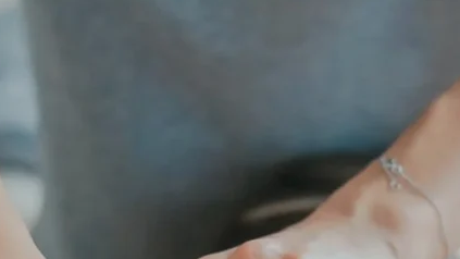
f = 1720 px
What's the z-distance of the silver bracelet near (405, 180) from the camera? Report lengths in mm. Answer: about 833mm
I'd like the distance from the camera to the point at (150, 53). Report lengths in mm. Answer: about 965mm
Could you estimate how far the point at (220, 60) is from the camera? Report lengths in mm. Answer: about 957mm
